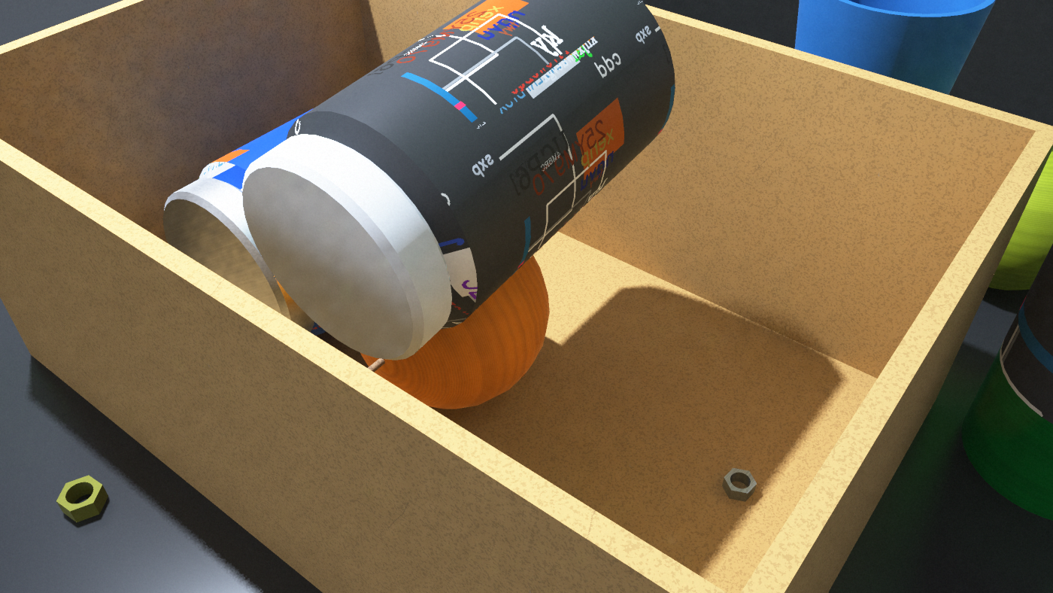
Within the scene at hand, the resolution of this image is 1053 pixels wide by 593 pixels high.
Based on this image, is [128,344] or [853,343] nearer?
[128,344]

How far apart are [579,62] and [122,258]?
13.4cm

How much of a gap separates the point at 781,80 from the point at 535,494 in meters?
0.20

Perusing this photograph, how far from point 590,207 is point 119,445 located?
21.3 cm

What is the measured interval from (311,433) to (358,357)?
14.2 cm

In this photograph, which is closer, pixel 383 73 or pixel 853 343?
pixel 383 73

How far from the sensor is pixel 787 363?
34.9 cm

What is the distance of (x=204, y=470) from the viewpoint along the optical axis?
0.29m

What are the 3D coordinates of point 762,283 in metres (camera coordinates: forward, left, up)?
(0.353, -0.095, 0.005)

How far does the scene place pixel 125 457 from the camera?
31.8 cm

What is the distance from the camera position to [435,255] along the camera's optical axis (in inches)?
8.53

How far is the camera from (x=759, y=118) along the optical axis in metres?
0.31

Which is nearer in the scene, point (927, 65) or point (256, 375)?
point (256, 375)

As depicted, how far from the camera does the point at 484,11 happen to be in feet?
0.84

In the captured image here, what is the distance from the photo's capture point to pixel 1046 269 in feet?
0.89

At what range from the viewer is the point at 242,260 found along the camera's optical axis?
30.9 centimetres

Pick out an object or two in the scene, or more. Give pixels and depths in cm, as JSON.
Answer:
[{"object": "nut", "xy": [741, 478], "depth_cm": 30.5}]

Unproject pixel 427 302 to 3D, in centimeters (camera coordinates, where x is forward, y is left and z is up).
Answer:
(21.8, 2.5, -0.2)
